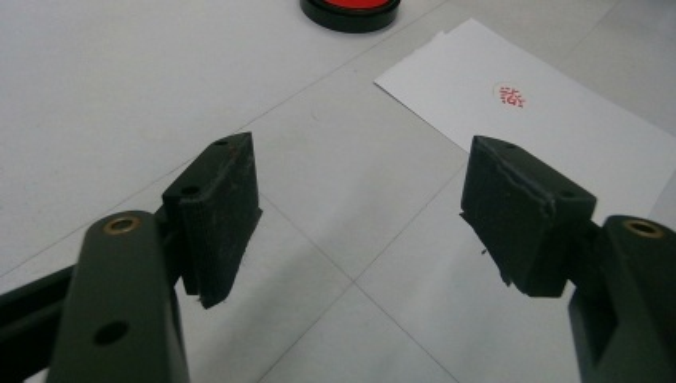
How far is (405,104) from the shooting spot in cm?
19.2

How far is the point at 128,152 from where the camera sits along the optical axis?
15.8 cm

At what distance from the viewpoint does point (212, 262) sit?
8.2 centimetres

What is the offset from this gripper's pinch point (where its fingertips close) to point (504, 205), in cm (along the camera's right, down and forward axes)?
(3.8, 0.8, -2.0)

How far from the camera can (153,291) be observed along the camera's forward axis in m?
0.058

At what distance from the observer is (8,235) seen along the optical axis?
0.435ft

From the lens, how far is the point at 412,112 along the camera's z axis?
0.624 ft

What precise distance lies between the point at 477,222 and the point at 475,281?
5.1 centimetres

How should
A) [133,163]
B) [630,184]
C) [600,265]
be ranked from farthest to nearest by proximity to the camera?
1. [630,184]
2. [133,163]
3. [600,265]

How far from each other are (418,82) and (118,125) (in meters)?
0.161

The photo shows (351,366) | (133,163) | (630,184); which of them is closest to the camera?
(351,366)

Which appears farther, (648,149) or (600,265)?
(648,149)

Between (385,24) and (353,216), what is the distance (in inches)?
5.69

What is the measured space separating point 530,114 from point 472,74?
0.042m

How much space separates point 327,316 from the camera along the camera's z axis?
0.422ft

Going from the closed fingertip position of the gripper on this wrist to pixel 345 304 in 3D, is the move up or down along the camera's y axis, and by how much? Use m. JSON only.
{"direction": "down", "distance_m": 0.047}

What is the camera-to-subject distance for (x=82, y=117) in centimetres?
16.7

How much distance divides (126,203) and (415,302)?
12.6 cm

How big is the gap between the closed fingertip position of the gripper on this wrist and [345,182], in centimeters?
5.4

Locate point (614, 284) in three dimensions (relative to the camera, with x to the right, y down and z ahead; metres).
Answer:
(0.049, 0.017, 0.061)

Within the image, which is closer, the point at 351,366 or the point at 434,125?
the point at 351,366

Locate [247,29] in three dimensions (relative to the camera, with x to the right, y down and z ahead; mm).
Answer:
(-56, -101, 215)

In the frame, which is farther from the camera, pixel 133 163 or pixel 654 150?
pixel 654 150

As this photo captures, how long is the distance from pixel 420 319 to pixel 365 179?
6.6 centimetres

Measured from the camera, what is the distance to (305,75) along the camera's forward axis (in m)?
0.198

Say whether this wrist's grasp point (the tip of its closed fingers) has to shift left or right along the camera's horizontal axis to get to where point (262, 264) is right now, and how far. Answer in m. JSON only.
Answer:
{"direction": "left", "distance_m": 0.035}

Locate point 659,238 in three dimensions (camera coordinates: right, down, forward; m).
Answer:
(0.061, 0.009, 0.065)
